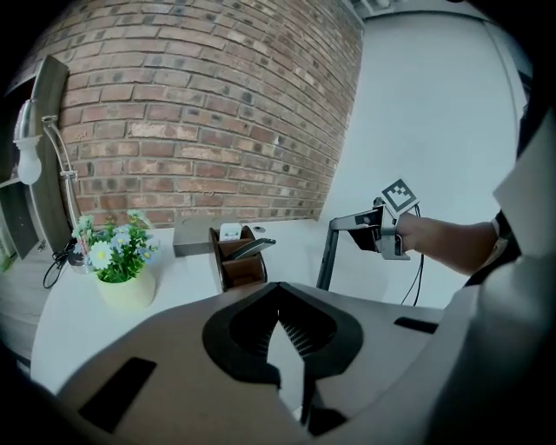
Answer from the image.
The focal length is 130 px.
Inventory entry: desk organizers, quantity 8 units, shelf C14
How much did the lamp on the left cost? The photo doesn't show what the lamp cost.
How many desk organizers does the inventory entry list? 8 units
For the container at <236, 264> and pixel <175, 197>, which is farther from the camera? pixel <175, 197>
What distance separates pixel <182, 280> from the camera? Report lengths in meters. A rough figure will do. 0.27 meters
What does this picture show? A gripper points toward a white table with a potted plant and a brown organizer on it, in front of a brick wall, while a person's arm reaches in from the right with another device.
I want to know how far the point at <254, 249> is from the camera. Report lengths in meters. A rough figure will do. 0.26 meters
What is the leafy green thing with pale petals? A potted flowering plant
